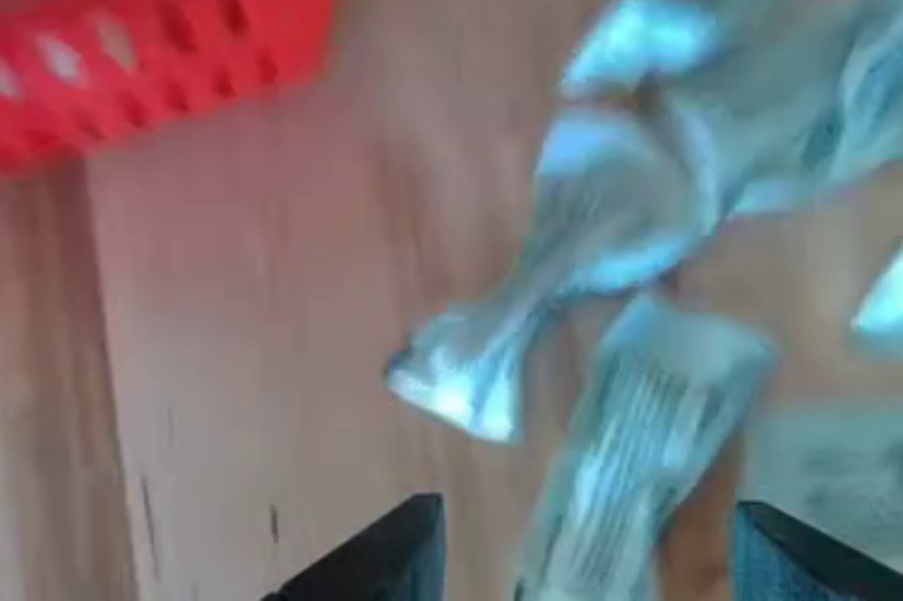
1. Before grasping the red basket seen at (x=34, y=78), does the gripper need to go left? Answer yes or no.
Yes.
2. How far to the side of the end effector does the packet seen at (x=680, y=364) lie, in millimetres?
17 millimetres to the right.
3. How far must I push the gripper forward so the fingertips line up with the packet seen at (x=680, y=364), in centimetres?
3.6 centimetres.
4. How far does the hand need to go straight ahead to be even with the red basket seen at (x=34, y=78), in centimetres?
0.9 centimetres.
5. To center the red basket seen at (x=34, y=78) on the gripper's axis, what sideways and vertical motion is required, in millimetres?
73 millimetres to the left, 61 millimetres up.
